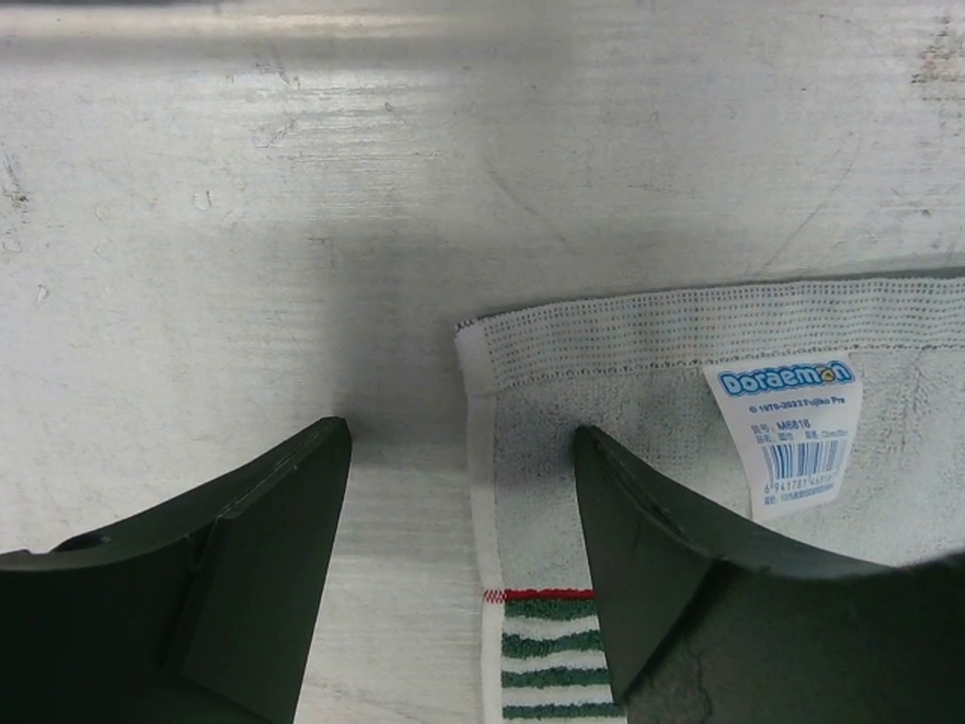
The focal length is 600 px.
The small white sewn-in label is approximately 3 centimeters in width.
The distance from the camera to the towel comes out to 14 centimeters.
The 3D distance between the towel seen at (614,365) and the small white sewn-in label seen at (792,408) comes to 4 centimeters.
